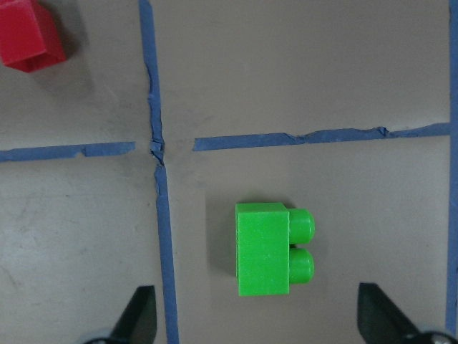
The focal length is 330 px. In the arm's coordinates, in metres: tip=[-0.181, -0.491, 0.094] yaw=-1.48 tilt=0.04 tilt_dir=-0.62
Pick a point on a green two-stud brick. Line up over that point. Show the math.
Green two-stud brick: pixel (265, 248)
Spot straight below the gripper: (244, 243)
Offset right in the image ≈ 0.015 m
Offset up in the image ≈ -0.003 m
Image right, in the arm's axes = (cos(yaw), sin(yaw)) = (cos(-1.48), sin(-1.48)) = (0.091, -0.996)
Image up, in the arm's axes = (-sin(yaw), cos(yaw)) = (0.996, 0.091)
Move = offset right × image right + offset up × image up = 0.015 × (0.091, -0.996) + (-0.003) × (0.996, 0.091) = (-0.002, -0.015) m
New position = tip + move = (-0.181, -0.491) + (-0.002, -0.015) = (-0.183, -0.506) m
Length of the move = √((-0.002)² + (-0.015)²) = 0.015 m
Lined up to begin with (within 0.02 m)? 0.015 < 0.02, so yes
